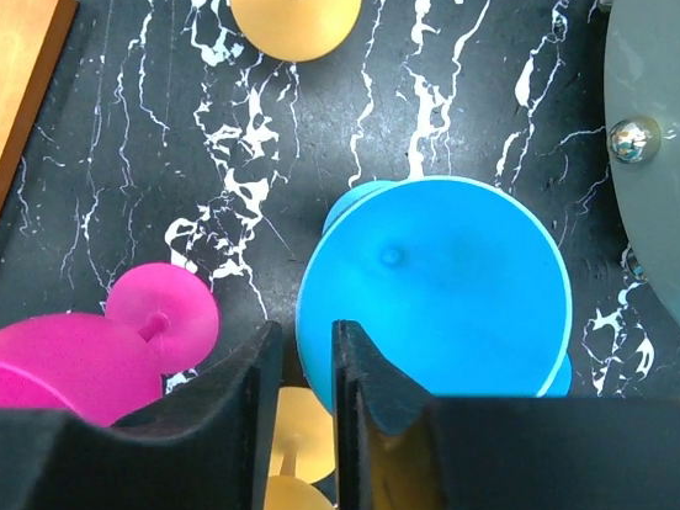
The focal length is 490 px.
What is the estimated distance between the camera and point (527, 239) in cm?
14.3

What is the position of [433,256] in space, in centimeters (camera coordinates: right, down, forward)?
(3.4, 0.1, 18.0)

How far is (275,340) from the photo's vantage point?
130 mm

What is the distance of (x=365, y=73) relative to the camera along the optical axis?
0.937 ft

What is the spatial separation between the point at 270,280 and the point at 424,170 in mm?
117

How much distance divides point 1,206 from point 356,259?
0.244 m

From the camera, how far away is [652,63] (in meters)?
0.223

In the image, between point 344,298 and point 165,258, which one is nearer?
point 344,298

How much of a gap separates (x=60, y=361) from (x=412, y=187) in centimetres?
12.6

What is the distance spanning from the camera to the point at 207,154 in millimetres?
292

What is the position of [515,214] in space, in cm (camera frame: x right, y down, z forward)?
(5.0, -1.1, 13.9)

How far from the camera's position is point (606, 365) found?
319 mm

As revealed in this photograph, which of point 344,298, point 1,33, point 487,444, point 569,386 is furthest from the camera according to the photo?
point 569,386

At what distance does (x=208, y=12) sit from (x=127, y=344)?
0.636 ft

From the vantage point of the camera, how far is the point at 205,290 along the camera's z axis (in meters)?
0.306

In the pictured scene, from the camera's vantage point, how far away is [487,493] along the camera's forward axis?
0.030 metres

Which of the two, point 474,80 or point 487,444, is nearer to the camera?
point 487,444

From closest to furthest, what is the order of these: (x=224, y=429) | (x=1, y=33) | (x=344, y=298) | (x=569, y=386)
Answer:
(x=224, y=429) → (x=344, y=298) → (x=1, y=33) → (x=569, y=386)

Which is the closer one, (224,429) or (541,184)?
(224,429)

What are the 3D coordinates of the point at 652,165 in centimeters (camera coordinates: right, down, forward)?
(15.2, -4.3, 23.8)

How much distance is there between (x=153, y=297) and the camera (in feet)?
0.997

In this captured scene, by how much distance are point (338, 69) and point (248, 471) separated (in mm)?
250

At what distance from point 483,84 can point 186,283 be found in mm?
217
